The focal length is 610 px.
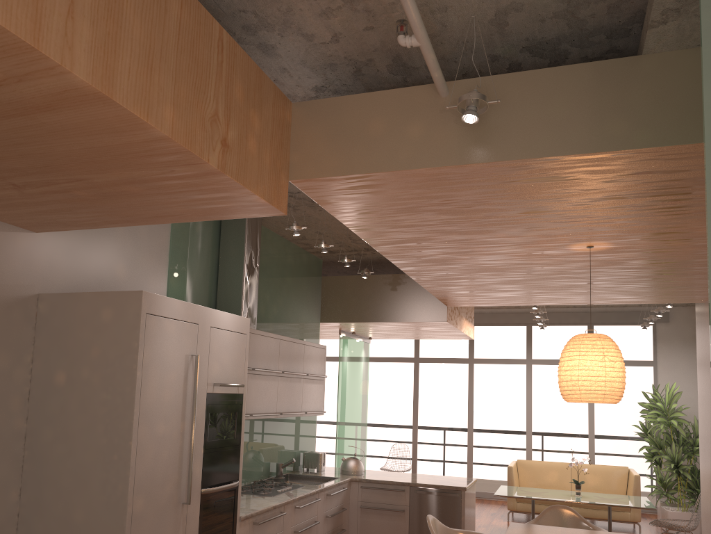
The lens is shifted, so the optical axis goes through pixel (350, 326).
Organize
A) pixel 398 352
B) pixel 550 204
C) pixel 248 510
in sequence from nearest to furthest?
1. pixel 550 204
2. pixel 248 510
3. pixel 398 352

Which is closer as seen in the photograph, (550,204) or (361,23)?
(361,23)

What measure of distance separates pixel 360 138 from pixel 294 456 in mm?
4567

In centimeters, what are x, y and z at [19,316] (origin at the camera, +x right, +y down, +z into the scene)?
(-184, -6, 339)

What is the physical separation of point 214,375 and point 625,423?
844 centimetres

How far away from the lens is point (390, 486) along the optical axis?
626cm

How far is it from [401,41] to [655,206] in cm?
169

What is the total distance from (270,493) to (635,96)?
13.2 feet

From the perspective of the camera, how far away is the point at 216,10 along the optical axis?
8.72 ft

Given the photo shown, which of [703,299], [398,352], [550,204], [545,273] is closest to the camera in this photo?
[550,204]

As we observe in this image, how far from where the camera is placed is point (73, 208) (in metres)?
3.00

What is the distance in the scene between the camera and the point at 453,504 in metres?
6.02

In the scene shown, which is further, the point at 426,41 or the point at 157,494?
the point at 157,494

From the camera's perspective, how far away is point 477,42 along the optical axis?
2.84m

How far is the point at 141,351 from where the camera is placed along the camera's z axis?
129 inches

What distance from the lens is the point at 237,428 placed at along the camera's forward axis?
4.21 metres

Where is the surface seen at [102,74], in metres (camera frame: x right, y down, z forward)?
(-0.73, -0.74, 1.80)

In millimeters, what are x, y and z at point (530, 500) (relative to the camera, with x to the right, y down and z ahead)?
(2595, 2515, 8853)

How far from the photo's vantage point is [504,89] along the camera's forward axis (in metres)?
2.70

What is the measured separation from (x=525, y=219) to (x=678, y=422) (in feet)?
21.5

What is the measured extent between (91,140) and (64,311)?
156cm

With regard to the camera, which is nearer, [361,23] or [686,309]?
[361,23]

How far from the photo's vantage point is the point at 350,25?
2.74 m
